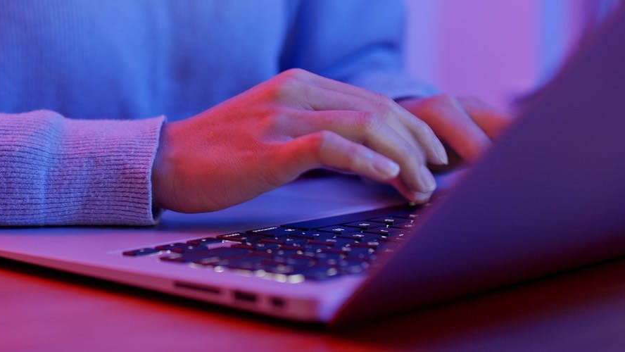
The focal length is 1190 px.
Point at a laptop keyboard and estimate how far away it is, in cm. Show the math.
Location: (295, 247)
Edges: (124, 254), (408, 234)
Size in pixels = sqrt((408 - 124)^2 + (254 - 234)^2) = 285 px
Physical size ≈ 17.0 cm
Distance = focal length * physical size / size in pixels = 1190 * 17.0 / 285 = 71.0 cm
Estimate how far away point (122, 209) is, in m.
0.901
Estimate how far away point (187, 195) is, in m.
0.905
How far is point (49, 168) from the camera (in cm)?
91.6
